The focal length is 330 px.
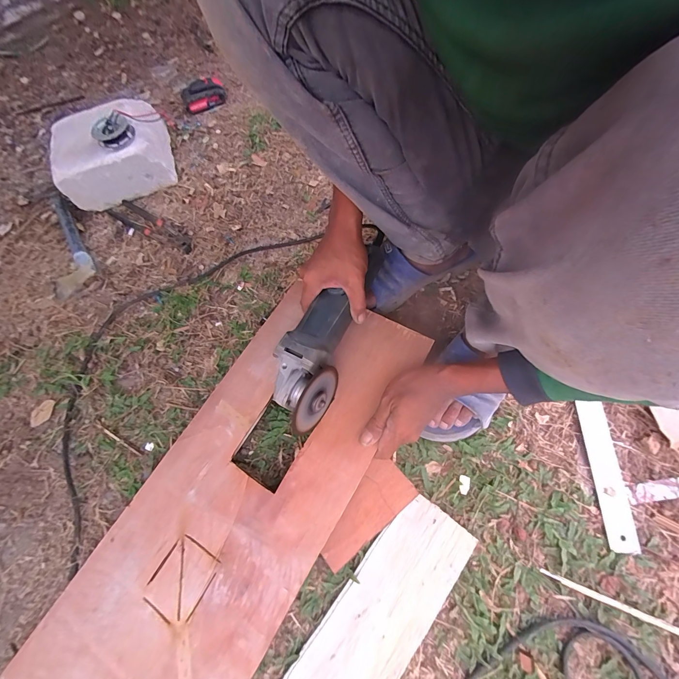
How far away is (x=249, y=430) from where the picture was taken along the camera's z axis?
47.1 centimetres

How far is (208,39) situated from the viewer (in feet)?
3.427

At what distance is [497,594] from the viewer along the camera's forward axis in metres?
0.404

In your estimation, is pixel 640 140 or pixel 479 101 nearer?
pixel 640 140

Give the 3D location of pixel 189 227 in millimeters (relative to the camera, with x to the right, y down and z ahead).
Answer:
(-309, -229, 680)

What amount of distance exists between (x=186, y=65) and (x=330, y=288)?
3.293ft

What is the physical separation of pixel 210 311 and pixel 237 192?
0.302m

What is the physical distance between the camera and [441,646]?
1.264 ft

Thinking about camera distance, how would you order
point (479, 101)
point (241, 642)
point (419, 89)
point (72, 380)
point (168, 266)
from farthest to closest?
point (168, 266) > point (72, 380) > point (241, 642) > point (419, 89) > point (479, 101)

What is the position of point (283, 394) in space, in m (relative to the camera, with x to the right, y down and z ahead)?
(-0.071, 0.070, 0.417)

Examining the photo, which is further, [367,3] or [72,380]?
[72,380]

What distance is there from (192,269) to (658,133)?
65.1 cm

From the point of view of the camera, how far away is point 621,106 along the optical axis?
0.105m

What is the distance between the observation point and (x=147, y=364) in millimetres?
546

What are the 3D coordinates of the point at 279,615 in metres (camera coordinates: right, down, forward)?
(-0.068, 0.310, 0.371)

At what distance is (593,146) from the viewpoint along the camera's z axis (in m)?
0.108

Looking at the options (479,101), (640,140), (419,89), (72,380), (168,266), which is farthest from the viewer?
(168,266)

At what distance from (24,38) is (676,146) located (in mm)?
1735

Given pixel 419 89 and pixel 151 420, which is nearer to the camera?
pixel 419 89

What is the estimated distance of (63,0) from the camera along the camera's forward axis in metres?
1.143

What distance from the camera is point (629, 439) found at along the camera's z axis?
48.0 cm

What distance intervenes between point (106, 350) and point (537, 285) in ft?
2.054

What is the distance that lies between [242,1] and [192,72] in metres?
0.968
